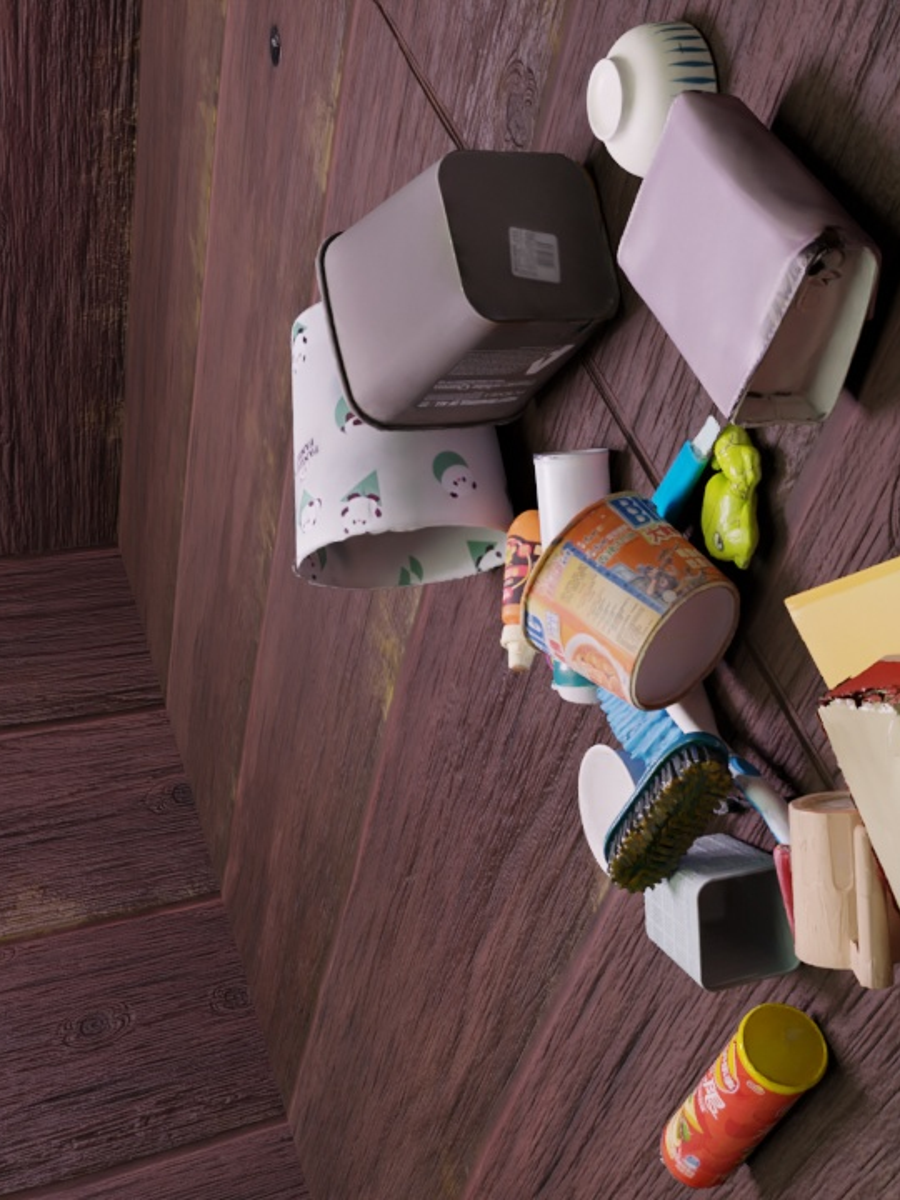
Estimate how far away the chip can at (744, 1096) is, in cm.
122.6
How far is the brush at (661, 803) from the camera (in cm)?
116.3
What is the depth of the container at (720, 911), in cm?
119.9
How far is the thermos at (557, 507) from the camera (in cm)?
135.8
